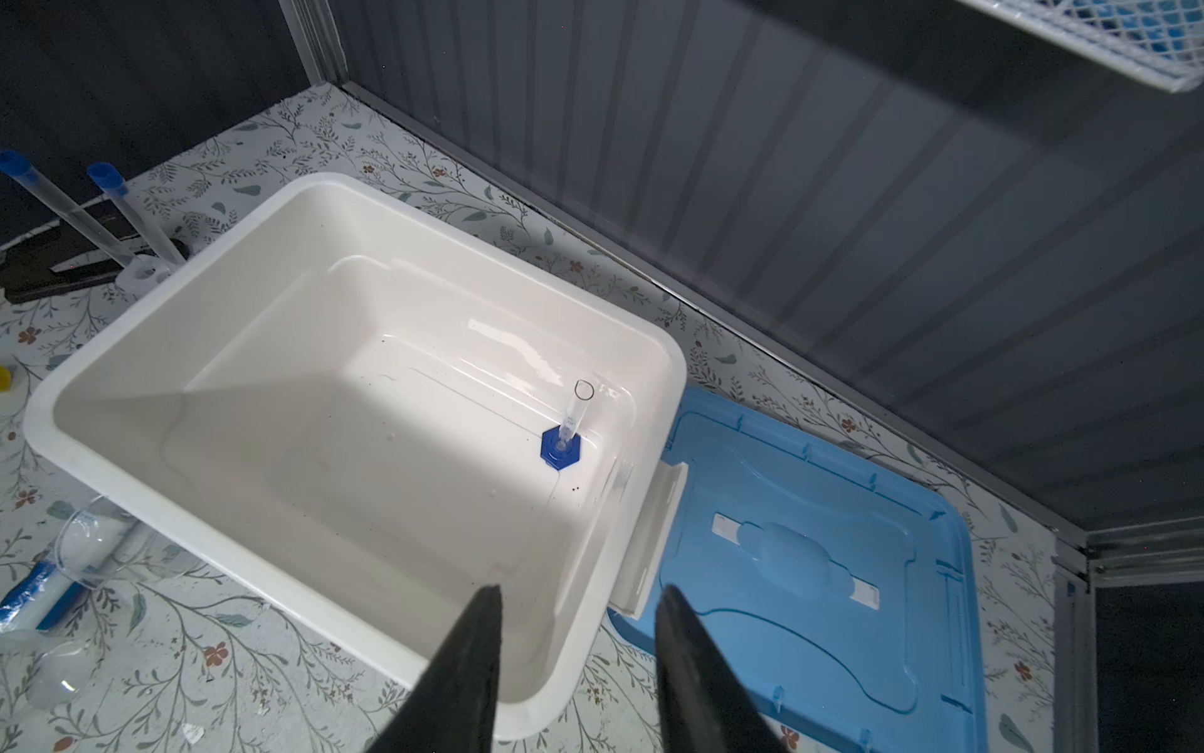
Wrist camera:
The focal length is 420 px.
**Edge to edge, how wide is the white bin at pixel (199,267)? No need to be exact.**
33cm

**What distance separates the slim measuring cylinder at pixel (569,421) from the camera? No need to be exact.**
36cm

